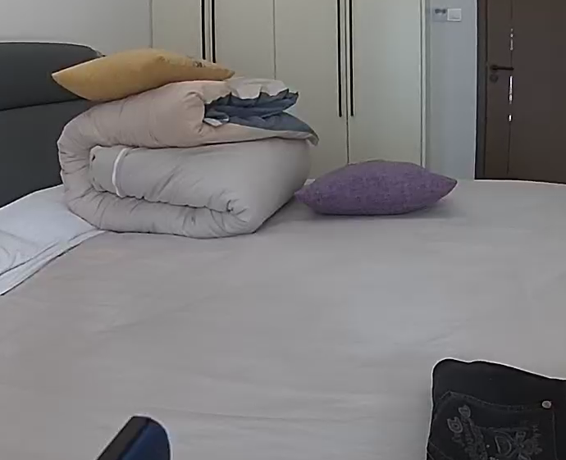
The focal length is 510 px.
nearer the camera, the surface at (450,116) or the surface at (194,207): the surface at (194,207)
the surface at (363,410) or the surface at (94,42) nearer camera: the surface at (363,410)
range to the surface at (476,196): 1.64 m
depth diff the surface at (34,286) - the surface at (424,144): -1.66 m
